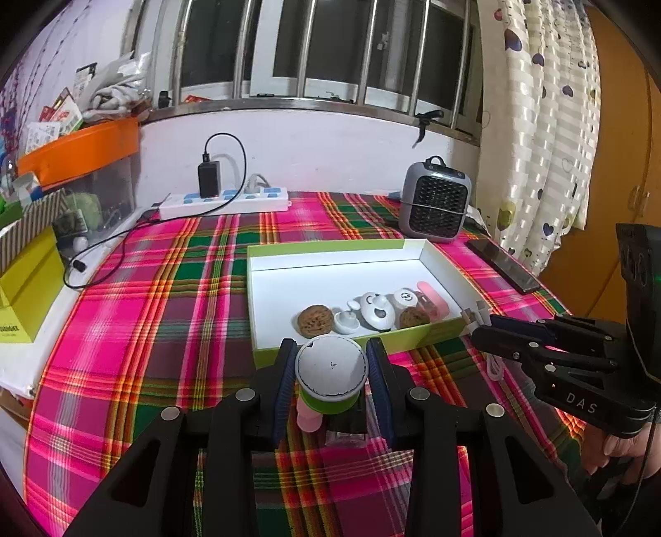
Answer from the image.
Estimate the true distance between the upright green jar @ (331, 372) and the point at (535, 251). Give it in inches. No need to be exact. I'd say 41 inches.
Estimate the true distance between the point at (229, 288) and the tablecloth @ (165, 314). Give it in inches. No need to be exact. I'd say 3 inches.
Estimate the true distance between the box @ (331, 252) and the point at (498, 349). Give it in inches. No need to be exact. I'd say 9 inches.
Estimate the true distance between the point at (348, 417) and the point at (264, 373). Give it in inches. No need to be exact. I'd say 3 inches.
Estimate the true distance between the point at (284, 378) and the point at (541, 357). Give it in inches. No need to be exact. I'd say 6 inches.
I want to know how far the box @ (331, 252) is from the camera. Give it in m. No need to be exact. Around 0.31 metres.
